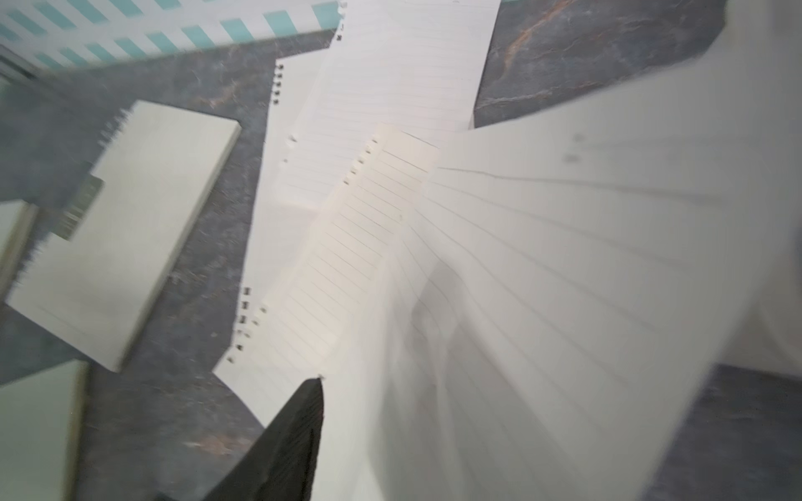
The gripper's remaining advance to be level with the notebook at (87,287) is 14.4 centimetres.
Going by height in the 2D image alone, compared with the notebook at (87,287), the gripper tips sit lower.
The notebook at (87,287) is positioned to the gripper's left.
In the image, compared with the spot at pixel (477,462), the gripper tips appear higher.
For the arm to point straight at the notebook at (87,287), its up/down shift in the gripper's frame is 5.8 centimetres down.
